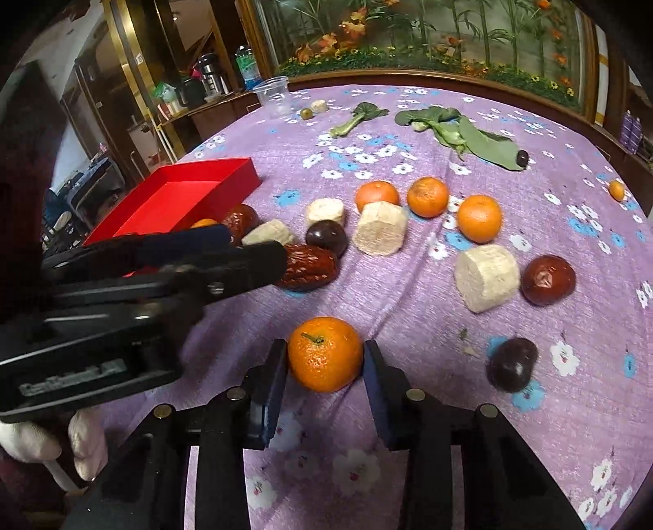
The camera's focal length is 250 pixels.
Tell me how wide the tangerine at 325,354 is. about 34 millimetres
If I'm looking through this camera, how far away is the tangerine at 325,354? about 103 millimetres
